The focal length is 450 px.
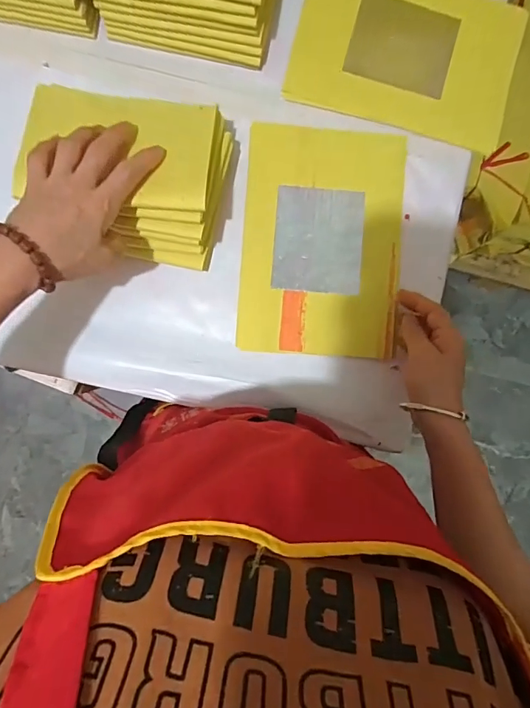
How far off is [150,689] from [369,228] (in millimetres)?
417

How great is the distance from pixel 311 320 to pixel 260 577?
0.297m

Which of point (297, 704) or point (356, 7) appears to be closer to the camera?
point (297, 704)

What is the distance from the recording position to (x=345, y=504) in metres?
0.226

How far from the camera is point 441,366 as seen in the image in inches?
15.19

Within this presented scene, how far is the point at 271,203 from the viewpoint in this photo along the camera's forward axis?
45.2 cm

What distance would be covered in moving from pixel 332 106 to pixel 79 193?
0.277 metres

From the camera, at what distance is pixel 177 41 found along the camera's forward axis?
439 millimetres

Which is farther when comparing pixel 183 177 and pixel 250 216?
pixel 250 216

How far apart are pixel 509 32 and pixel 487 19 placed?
1.10 inches

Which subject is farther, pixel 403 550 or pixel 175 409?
pixel 175 409

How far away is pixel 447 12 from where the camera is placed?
18.39 inches

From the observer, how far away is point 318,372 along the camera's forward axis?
451 millimetres

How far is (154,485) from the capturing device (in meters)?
0.240

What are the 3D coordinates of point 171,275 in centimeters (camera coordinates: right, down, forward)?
(-9.5, -8.0, 45.2)

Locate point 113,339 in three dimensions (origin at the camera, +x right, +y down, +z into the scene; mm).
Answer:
(-153, -14, 449)

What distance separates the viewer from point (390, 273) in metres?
0.457

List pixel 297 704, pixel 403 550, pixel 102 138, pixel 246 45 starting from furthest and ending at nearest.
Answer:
pixel 246 45 → pixel 102 138 → pixel 403 550 → pixel 297 704

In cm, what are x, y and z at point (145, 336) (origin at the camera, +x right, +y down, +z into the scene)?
(-12.2, -1.8, 45.4)

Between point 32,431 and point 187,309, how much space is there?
109.1 centimetres

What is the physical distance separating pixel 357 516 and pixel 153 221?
0.296 m

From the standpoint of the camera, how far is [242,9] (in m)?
0.394

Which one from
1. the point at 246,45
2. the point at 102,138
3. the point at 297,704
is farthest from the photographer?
the point at 246,45
